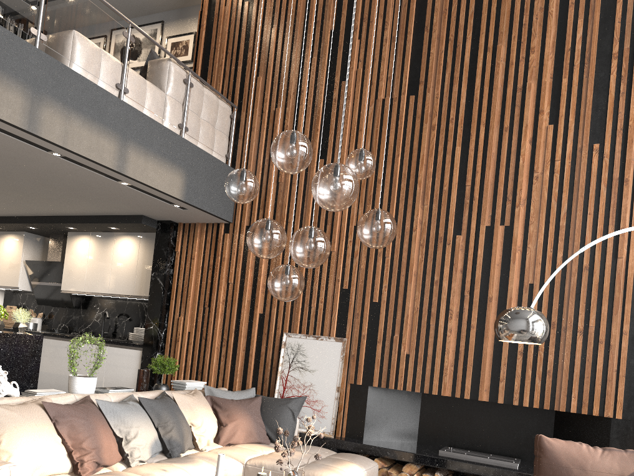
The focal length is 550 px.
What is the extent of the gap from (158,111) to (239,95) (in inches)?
59.4

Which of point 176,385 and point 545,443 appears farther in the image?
point 176,385

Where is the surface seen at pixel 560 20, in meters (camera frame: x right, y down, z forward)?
(2.20, -1.93, 5.32)

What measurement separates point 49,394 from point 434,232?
3.64 meters

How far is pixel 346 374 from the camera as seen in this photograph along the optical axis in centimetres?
537

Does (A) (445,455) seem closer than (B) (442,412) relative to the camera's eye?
Yes

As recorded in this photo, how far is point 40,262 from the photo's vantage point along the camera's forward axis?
7702mm

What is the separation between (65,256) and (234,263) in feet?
9.17

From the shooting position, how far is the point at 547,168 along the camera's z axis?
5027 mm

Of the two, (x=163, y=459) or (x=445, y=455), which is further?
(x=445, y=455)

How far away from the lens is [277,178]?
6236mm

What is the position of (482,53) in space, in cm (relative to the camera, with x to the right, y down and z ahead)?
(157, -172, 554)

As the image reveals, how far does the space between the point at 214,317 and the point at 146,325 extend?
882 millimetres

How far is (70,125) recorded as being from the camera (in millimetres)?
4384

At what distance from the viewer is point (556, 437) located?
484 cm

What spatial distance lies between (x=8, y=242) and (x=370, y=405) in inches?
234

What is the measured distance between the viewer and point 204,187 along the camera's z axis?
5.88 metres

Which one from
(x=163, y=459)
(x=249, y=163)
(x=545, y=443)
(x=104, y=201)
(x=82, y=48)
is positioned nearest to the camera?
(x=545, y=443)

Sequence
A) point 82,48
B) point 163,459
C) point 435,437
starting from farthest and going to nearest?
point 435,437 > point 82,48 > point 163,459

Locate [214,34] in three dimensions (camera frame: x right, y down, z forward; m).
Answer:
(-1.23, -2.41, 7.03)

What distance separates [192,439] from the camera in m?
4.39

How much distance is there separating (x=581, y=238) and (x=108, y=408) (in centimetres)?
410

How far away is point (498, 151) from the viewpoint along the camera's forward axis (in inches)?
208
